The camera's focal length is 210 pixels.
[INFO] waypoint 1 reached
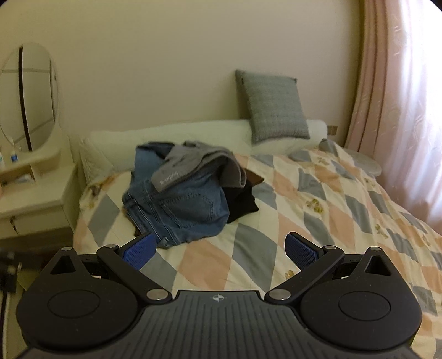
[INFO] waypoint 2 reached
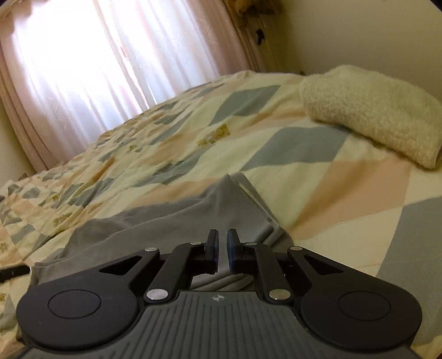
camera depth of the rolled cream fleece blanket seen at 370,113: 225 mm.
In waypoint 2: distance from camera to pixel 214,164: 365 mm.
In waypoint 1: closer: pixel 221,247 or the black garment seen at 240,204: Pixel 221,247.
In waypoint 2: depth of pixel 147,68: 1549 mm.
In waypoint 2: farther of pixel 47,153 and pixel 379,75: Pixel 47,153.
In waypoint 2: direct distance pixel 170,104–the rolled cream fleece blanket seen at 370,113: 1102 mm.
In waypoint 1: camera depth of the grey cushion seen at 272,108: 1039 mm.
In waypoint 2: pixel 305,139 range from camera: 316 mm.
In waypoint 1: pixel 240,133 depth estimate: 1034 mm.
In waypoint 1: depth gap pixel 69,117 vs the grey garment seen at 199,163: 264 mm.
